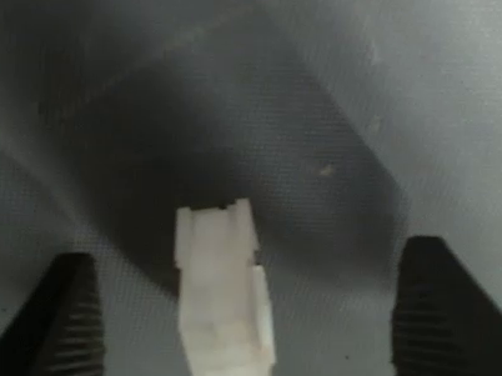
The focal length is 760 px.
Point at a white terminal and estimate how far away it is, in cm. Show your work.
Pixel: (224, 300)
Endpoints: (178, 302), (269, 294)
Size in pixels = √((269 - 178)² + (302 - 294)²) = 91 px
True size ≈ 1.3 cm
Depth = focal length · true size / size in pixels = 760 · 1.3 / 91 = 10.9 cm
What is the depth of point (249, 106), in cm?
11.3
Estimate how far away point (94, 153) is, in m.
0.12
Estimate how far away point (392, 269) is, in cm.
12.8
